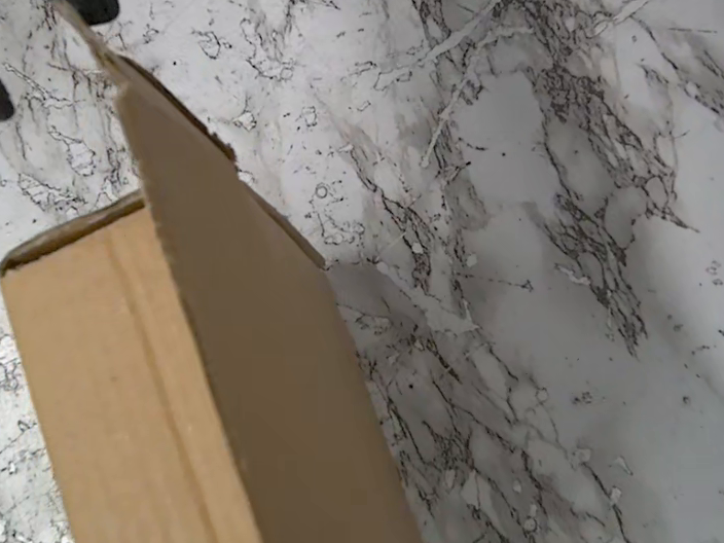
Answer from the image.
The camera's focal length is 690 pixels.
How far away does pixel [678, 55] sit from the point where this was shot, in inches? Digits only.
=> 12.4
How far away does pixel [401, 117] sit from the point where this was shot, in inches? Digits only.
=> 12.2
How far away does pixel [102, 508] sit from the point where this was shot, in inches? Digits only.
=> 4.9
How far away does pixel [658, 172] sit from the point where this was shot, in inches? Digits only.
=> 12.0
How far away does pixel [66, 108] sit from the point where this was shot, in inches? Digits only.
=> 12.1
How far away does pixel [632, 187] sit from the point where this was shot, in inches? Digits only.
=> 12.0
